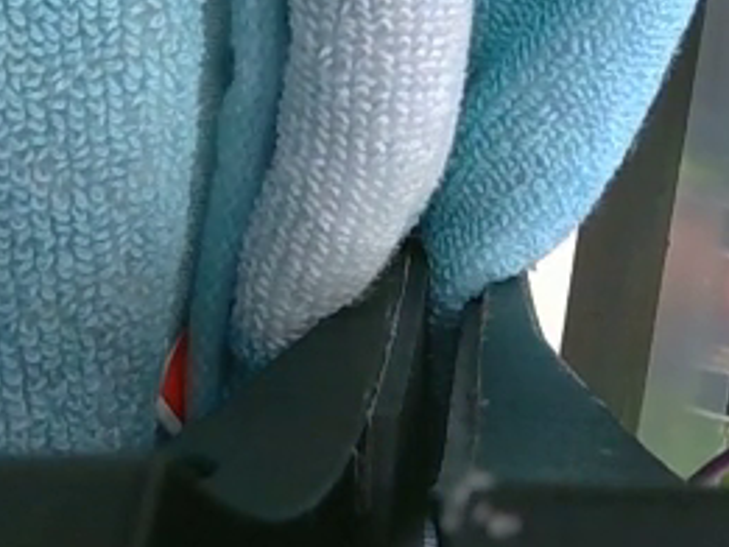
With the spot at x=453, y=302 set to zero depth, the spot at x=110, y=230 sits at -2.3 cm.
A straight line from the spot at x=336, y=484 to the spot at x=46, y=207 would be 3.5 cm long.
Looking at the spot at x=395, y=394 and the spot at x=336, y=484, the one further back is the spot at x=395, y=394.
